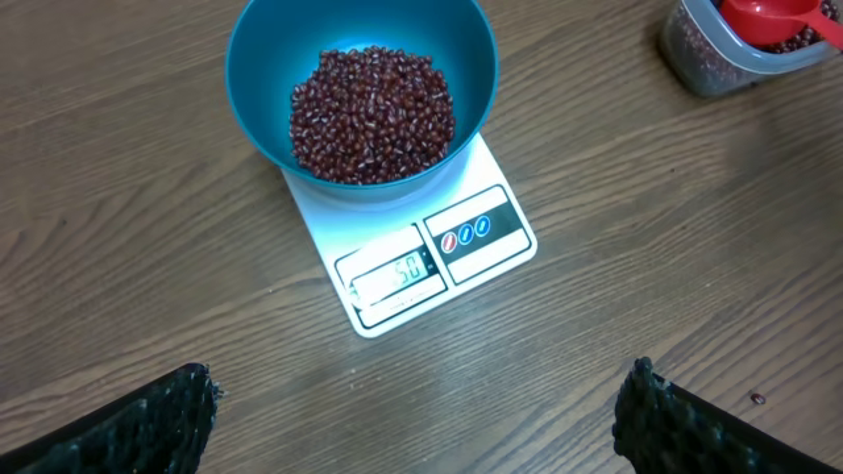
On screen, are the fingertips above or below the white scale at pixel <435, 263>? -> below
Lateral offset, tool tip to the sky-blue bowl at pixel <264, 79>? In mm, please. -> left 109
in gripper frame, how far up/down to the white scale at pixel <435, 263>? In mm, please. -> down 85
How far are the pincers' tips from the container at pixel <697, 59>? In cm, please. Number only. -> 37.7
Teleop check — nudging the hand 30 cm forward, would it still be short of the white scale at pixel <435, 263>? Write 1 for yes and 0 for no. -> 0
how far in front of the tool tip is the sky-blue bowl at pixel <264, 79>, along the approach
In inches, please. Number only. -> 9.4
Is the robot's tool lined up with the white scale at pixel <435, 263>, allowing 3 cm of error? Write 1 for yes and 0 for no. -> 0
